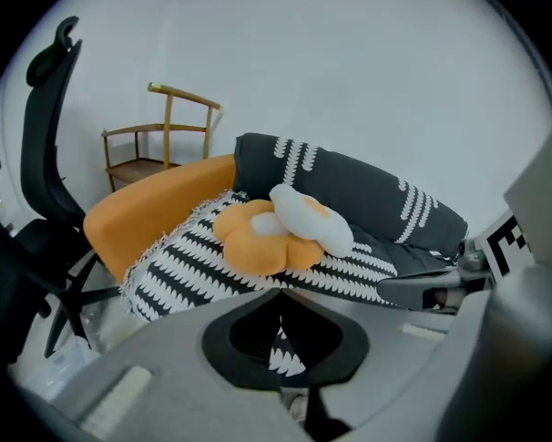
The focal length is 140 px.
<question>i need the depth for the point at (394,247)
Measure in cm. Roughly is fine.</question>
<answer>The camera is 51 cm from the point at (394,247).</answer>
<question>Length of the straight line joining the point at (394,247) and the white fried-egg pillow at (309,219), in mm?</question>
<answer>I'd say 546 mm.</answer>
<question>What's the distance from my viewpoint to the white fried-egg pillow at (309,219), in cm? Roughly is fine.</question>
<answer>Approximately 29 cm.</answer>
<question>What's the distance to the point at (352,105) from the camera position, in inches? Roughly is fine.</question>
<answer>I'd estimate 18 in.</answer>
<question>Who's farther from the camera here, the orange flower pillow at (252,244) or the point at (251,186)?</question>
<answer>The point at (251,186), I'd say.</answer>
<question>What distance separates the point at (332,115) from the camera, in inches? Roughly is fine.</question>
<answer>Roughly 19 in from the viewpoint.</answer>
